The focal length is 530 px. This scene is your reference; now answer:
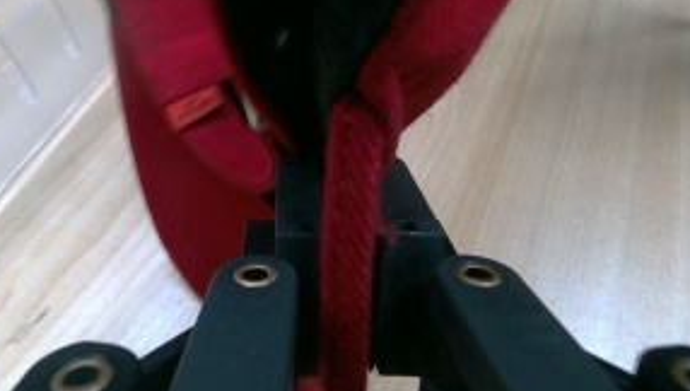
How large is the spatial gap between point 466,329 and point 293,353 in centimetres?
2.2

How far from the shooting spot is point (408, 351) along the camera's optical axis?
3.50 inches

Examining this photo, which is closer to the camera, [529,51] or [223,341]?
[223,341]

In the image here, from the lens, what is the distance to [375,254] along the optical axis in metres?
0.084

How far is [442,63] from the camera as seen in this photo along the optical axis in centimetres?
7.9

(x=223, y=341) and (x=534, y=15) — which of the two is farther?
(x=534, y=15)

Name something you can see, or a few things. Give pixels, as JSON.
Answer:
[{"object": "cloth", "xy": [172, 78]}, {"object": "small orange tag", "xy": [191, 109]}]

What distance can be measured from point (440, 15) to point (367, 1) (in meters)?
0.011

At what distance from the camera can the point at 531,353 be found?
6.3cm

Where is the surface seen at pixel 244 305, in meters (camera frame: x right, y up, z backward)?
(-0.013, -0.014, -0.068)

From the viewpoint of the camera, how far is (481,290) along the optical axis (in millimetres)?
75

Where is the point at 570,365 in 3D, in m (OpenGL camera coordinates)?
(0.024, -0.019, -0.062)

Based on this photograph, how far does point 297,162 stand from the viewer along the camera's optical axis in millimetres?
105

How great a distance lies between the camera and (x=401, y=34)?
0.244 ft

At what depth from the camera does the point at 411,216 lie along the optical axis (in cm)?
8.9

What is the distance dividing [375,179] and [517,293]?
2.4cm

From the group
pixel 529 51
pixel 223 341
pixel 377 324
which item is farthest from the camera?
pixel 529 51
